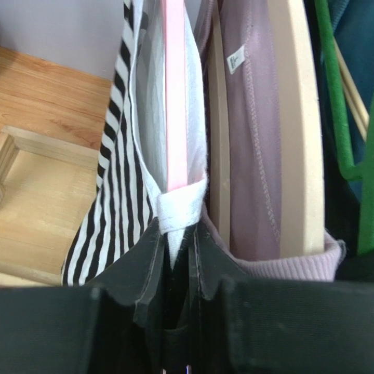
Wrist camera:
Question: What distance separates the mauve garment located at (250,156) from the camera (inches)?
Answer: 6.8 in or so.

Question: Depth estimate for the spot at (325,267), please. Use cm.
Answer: 10.6 cm.

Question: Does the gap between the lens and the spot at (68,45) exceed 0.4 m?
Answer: Yes

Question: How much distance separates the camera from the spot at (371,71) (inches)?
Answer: Around 9.6 in.

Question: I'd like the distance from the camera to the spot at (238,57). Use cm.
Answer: It's 19.4 cm away.

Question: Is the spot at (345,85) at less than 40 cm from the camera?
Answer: Yes

